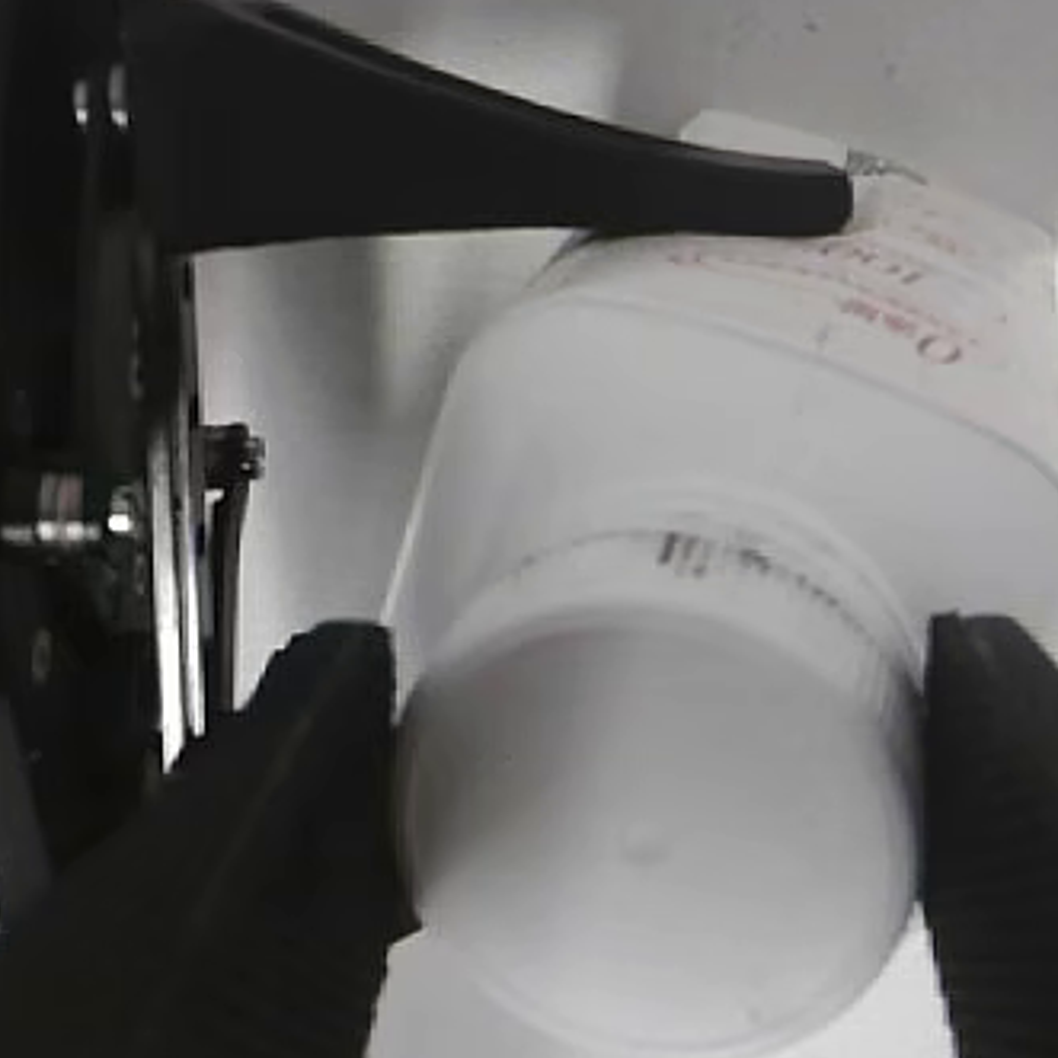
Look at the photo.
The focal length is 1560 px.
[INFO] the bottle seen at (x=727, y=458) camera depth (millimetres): 117
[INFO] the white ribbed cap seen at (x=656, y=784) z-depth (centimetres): 10.2
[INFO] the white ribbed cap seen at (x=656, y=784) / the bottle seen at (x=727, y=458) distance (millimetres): 26
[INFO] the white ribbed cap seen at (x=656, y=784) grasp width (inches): 1.3
